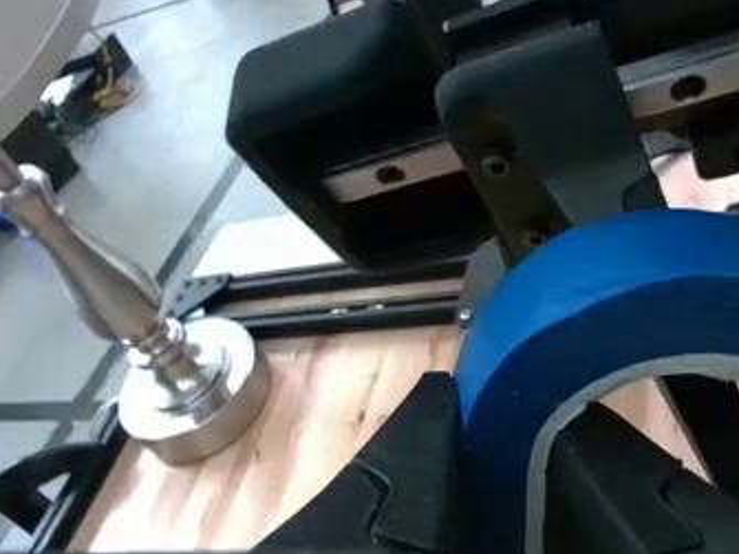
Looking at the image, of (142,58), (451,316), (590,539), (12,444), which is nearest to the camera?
(590,539)

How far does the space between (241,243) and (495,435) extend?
2.152 feet

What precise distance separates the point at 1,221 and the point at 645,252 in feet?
10.003

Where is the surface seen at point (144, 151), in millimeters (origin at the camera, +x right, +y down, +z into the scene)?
(-817, -458, 2703)

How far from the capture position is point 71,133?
302.2 centimetres

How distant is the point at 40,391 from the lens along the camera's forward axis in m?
1.971

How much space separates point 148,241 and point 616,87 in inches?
86.22

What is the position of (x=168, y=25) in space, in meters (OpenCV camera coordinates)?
(-0.996, -1.257, 3.700)

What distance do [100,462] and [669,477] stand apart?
1.909ft

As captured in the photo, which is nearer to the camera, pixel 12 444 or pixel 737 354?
pixel 737 354

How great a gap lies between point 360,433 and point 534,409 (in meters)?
0.441

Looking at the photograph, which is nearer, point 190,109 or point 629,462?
point 629,462

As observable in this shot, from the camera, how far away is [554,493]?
0.281 ft

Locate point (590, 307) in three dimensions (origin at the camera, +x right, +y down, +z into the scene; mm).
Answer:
(26, 4, 82)

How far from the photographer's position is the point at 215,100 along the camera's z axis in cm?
276.5

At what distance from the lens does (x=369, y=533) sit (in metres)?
0.062

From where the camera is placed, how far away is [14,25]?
1.158 ft

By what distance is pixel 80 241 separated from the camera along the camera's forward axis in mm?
479

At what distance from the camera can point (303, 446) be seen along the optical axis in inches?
20.95

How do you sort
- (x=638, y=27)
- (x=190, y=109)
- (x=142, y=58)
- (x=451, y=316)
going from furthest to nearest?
1. (x=142, y=58)
2. (x=190, y=109)
3. (x=451, y=316)
4. (x=638, y=27)

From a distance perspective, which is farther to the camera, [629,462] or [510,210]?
[510,210]

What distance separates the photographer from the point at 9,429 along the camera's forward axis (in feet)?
6.305

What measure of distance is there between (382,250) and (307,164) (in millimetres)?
30
